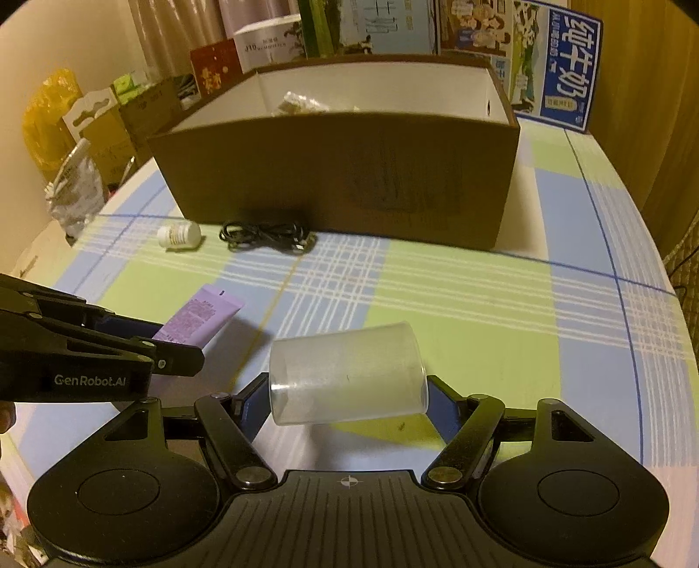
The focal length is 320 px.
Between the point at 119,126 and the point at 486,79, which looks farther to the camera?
the point at 119,126

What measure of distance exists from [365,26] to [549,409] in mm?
541

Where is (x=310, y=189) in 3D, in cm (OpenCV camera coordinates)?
(-3.3, -9.6, 26.5)

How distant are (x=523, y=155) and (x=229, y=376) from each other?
0.428 meters

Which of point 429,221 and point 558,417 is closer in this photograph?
point 558,417

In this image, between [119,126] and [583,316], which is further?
[119,126]

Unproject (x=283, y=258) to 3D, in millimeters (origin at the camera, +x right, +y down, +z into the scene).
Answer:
(-59, -40, 290)

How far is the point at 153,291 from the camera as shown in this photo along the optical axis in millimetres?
285

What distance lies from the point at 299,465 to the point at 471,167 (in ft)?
0.746

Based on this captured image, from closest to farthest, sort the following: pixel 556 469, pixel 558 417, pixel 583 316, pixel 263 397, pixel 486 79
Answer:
pixel 556 469 < pixel 558 417 < pixel 263 397 < pixel 583 316 < pixel 486 79

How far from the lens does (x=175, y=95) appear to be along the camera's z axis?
1.049 m

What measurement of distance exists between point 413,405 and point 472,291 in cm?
14.5

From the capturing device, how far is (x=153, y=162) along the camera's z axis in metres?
0.489

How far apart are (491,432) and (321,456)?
5.24 inches

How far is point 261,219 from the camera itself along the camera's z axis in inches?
12.27

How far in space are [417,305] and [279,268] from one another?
0.124 m

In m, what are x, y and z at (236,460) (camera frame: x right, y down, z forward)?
(-0.024, 0.034, 0.061)

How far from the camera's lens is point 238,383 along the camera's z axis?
21.6cm

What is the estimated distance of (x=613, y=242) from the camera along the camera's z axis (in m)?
0.254

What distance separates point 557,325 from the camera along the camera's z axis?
0.699 feet

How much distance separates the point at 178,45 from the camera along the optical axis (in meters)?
1.159

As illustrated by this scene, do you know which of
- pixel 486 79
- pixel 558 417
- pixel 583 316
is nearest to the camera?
pixel 558 417

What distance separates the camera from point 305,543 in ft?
0.130
